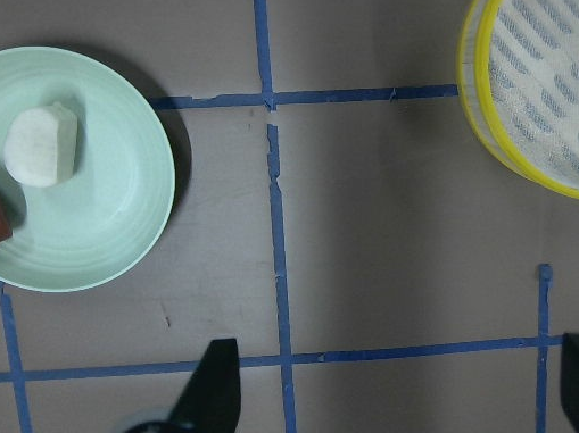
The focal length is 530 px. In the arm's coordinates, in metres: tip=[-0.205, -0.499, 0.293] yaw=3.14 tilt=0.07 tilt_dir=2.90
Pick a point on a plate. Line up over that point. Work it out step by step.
Plate: at (85, 229)
Going straight down, the gripper lands at: (348, 183)
Gap right in the image ≈ -0.228 m
Gap up in the image ≈ -0.031 m
Image right, in the arm's axes = (cos(yaw), sin(yaw)) = (cos(3.14), sin(3.14)) = (-1.000, 0.002)
Image up, in the arm's axes = (-sin(yaw), cos(yaw)) = (-0.002, -1.000)
Move = gap right × image right + gap up × image up = -0.228 × (-1.000, 0.002) + (-0.031) × (-0.002, -1.000) = (0.228, 0.031) m
Target = tip + move = (-0.205, -0.499) + (0.228, 0.031) = (0.023, -0.468) m
Length of the move = √(0.228² + 0.031²) = 0.230 m
Lined up to begin with (within 0.02 m)? 0.230 ≥ 0.02, so no
